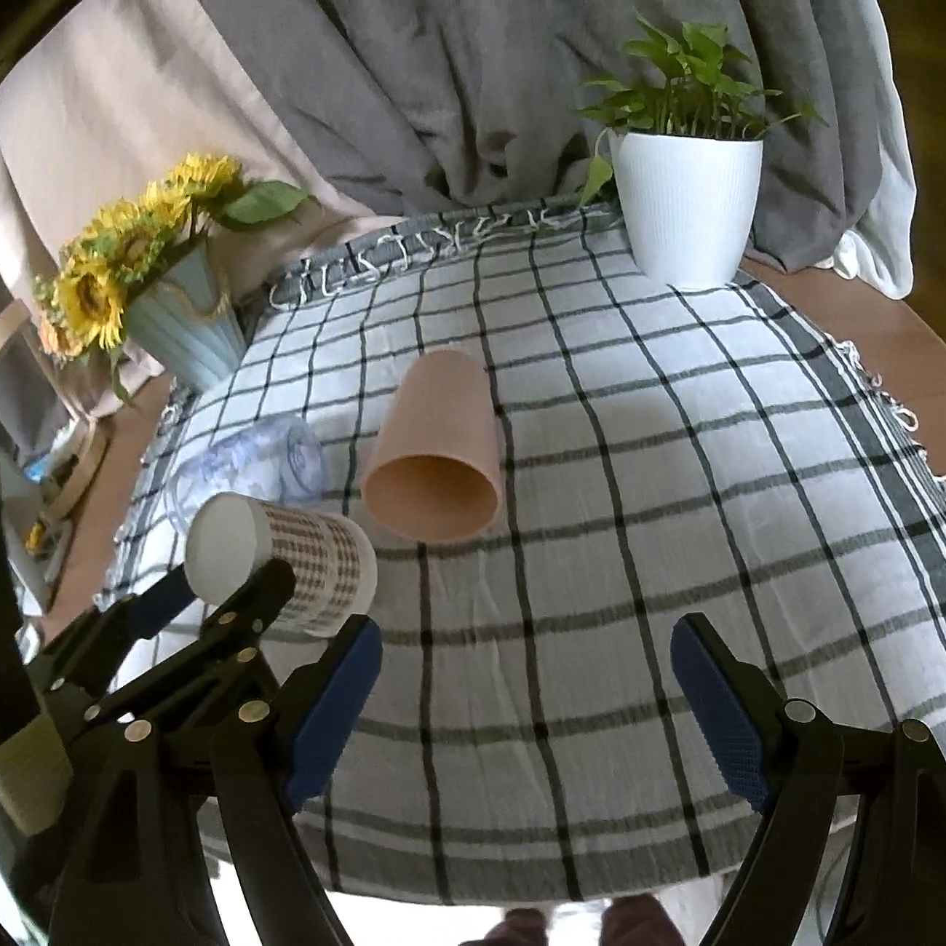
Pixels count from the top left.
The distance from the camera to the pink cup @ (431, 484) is 0.268 meters.
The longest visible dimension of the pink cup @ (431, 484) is 0.119 meters.
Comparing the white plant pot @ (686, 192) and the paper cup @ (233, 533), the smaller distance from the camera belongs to the paper cup.
